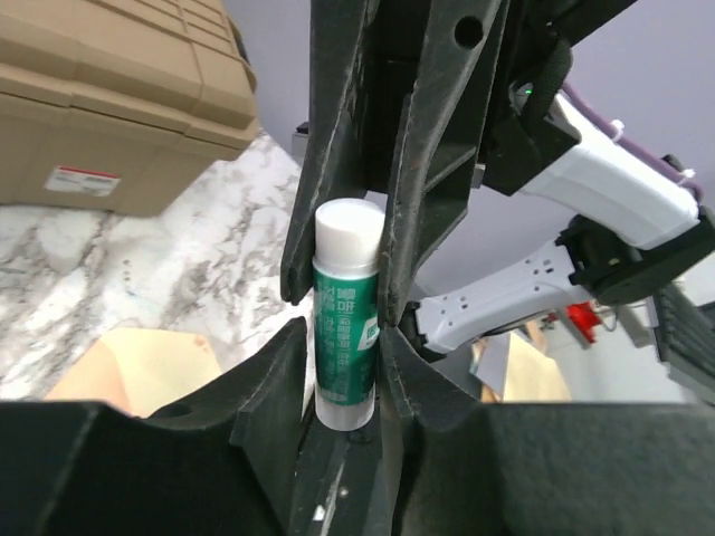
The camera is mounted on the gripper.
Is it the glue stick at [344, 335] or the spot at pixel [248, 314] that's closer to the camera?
the glue stick at [344, 335]
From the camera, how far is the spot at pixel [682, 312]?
about 688 mm
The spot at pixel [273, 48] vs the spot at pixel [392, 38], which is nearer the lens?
the spot at pixel [392, 38]
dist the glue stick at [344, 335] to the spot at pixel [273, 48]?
about 695 mm
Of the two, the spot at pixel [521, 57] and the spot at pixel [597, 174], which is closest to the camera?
the spot at pixel [521, 57]
